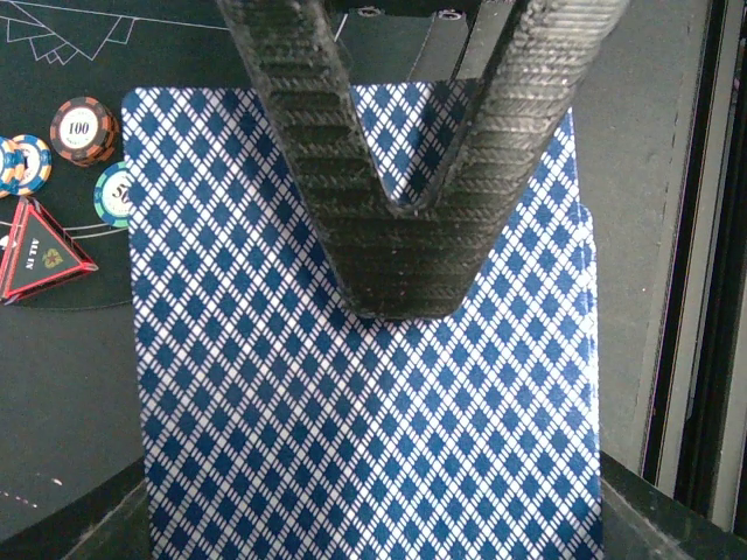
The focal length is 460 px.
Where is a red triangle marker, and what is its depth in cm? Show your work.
Position in the image: (42, 257)
Endpoints: (18, 204), (50, 287)
Apparent size = sqrt((50 - 18)**2 + (287 - 204)**2) = 89 px
Actual size ~ 5.6 cm
Distance from the camera = focal length * actual size / apparent size = 460 * 5.6 / 89 = 28.9 cm
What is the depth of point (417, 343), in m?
0.063
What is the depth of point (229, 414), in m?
0.063
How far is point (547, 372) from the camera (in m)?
0.063
